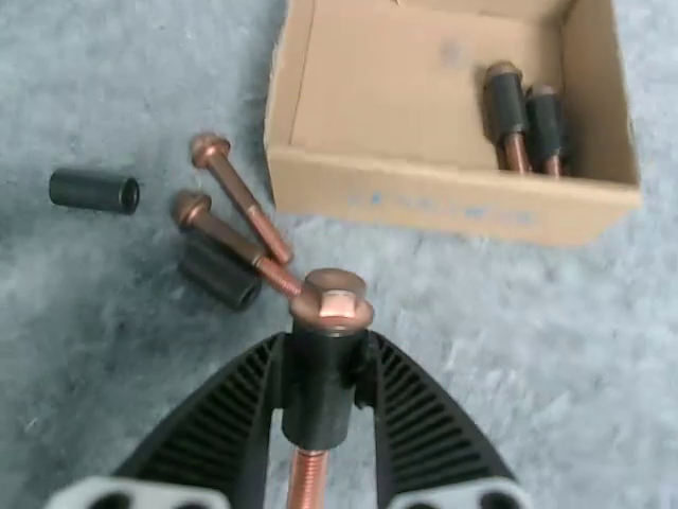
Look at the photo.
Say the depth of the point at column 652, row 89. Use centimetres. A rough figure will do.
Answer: 28
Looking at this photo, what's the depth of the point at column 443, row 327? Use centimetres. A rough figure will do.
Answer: 22
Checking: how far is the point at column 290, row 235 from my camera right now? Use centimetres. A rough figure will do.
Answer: 23
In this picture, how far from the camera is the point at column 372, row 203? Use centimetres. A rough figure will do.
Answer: 22
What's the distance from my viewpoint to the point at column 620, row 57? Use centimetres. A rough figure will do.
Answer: 23
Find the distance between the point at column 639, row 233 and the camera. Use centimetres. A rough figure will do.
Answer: 24
